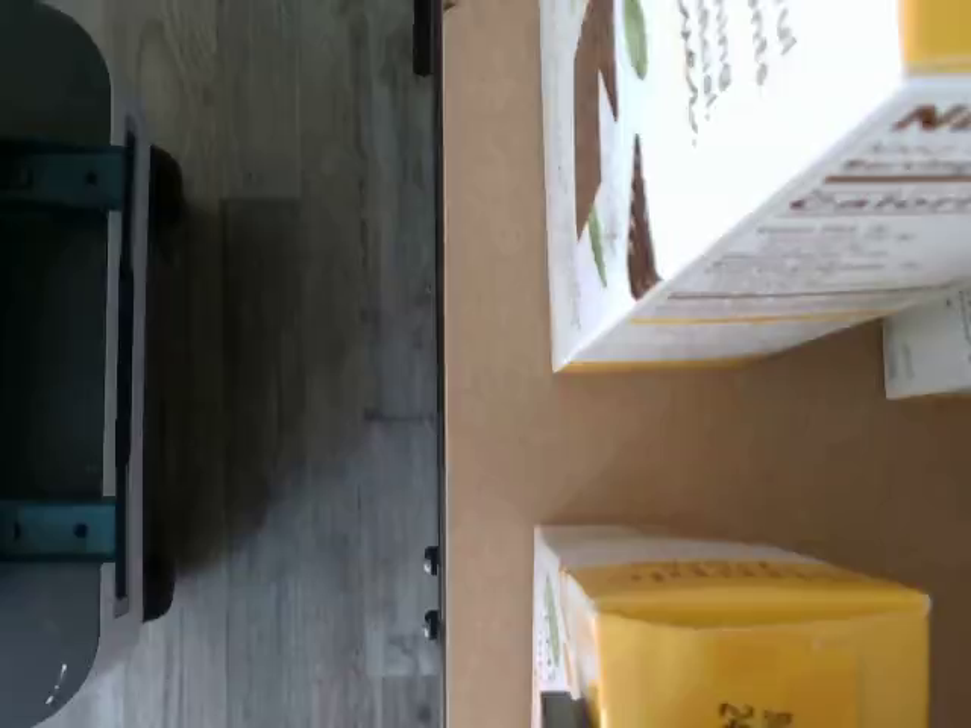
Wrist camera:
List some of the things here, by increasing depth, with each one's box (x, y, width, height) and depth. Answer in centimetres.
yellow and white box: [540, 0, 431, 370], 9.3 cm
yellow and white box: [883, 288, 88, 111], 23.4 cm

